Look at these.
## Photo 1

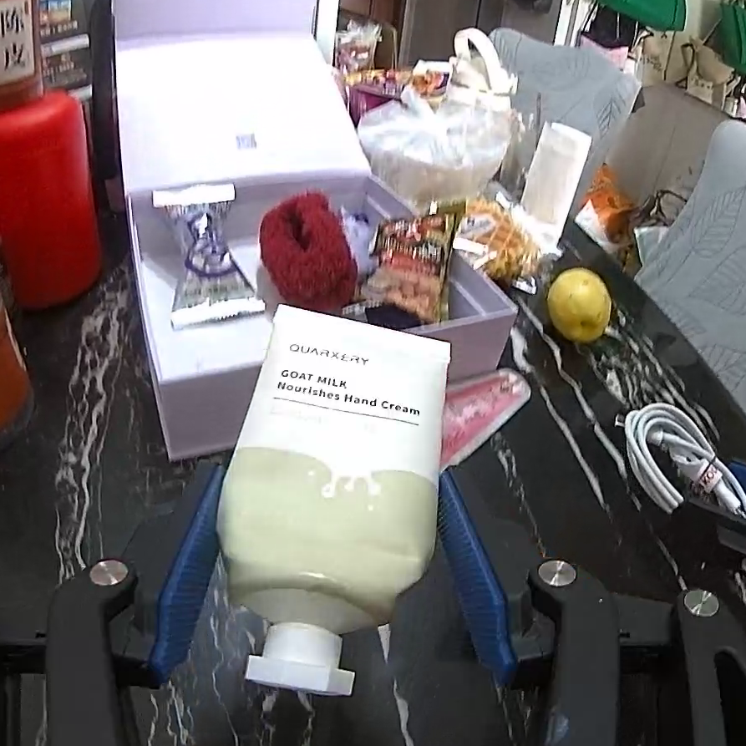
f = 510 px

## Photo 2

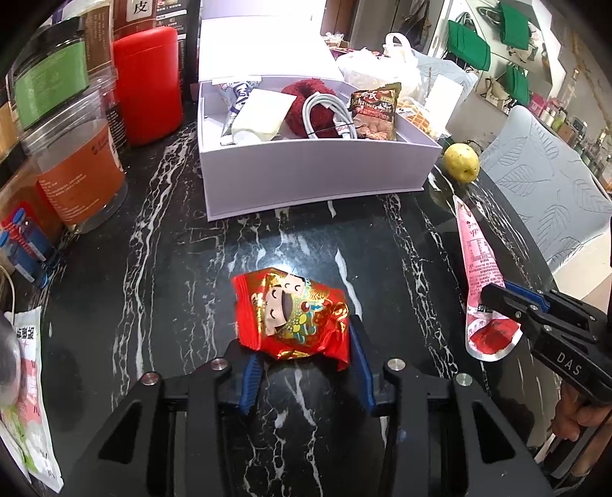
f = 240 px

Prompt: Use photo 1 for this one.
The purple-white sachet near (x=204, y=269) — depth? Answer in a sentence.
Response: From where the picture was taken, the purple-white sachet near (x=204, y=269) is about 357 mm away.

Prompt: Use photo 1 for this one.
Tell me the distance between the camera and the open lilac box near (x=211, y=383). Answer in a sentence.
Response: The depth of the open lilac box near (x=211, y=383) is 248 mm.

